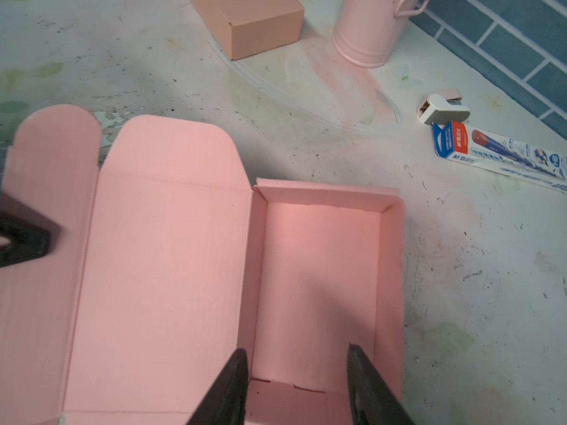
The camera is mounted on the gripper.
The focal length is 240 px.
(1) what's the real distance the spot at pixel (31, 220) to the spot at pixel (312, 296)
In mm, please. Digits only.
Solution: 183
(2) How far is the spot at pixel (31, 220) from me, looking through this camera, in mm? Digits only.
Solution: 145
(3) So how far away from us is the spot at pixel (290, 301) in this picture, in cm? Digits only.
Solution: 18.7
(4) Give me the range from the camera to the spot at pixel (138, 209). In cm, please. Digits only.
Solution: 16.3
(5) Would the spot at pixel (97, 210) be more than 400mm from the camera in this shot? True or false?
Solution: false
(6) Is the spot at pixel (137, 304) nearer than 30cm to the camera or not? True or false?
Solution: true
